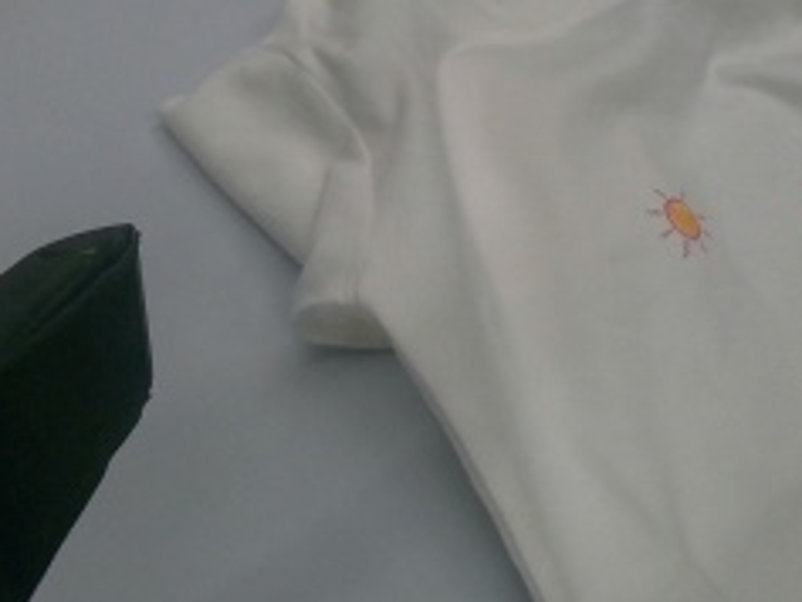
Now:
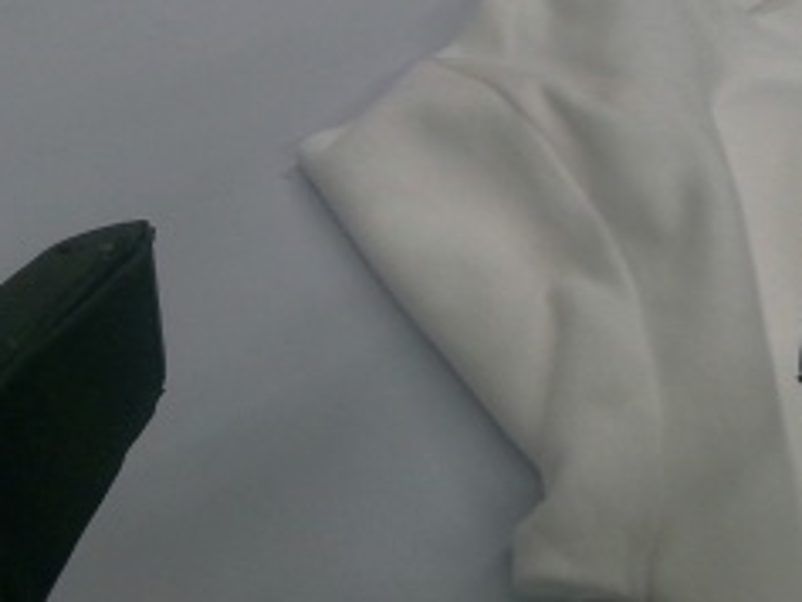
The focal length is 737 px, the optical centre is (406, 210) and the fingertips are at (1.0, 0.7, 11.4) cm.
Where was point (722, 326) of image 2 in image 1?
[412, 161]
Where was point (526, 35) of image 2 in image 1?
[313, 23]
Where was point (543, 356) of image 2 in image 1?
[312, 205]
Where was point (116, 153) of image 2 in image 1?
[29, 126]
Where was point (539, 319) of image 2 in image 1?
[313, 187]
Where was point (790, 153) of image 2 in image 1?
[493, 84]
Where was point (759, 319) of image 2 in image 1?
[445, 160]
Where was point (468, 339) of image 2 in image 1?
[271, 208]
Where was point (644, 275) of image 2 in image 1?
[375, 149]
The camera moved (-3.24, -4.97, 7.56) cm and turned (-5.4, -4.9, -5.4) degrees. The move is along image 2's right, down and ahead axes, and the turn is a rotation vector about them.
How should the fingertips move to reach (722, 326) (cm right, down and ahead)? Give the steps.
Match in image 1: (412, 161)
Lens distortion: small
With the camera's turn undone = (412, 161) rotated by (5.4, 4.9, 5.4) degrees = (484, 94)
Parallax in x = 484 - 722 = -238 px
Pixels from centre = 484 - 406 = 78 px
Depth = (focal length * move right - pixels from centre * move ahead) / parallax = (737 * (-3.24) - 78 * 7.56) / (-238) = (-2387.88 - 589.68) / (-238) = -2977.56 / (-238) = 12.5 cm
Right of the camera = (x - centre x) * depth / focal length = (722 - 406) * 12.5 / 737 = 5.4 cm
Down from the camera = (y - centre y) * depth / focal length = (326 - 210) * 12.5 / 737 = 2.0 cm
Offset = (right, down, depth) - fingertips = (5.4, 2.0, 12.5) - (1.0, 0.7, 11.4) = (4.4, 1.3, 1.1) cm
Between the fingers? maybe
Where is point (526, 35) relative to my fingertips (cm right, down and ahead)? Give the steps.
Match in image 1: (313, 23)
Lens distortion: small
With the camera's turn undone = (313, 23) rotated by (5.4, 4.9, 5.4) degrees = (396, -57)
Parallax in x = 396 - 526 = -130 px
Pixels from centre = 396 - 406 = -10 px
Depth = (focal length * move right - pixels from centre * move ahead) / parallax = (737 * (-3.24) - (-10) * 7.56) / (-130) = (-2387.88 - (-75.6)) / (-130) = -2312.28 / (-130) = 17.8 cm
Right of the camera = (x - centre x) * depth / focal length = (526 - 406) * 17.8 / 737 = 2.9 cm
Down from the camera = (y - centre y) * depth / focal length = (35 - 210) * 17.8 / 737 = -4.2 cm
Offset = (right, down, depth) - fingertips = (2.9, -4.2, 17.8) - (1.0, 0.7, 11.4) = (1.9, -4.9, 6.4) cm
Between the fingers? no
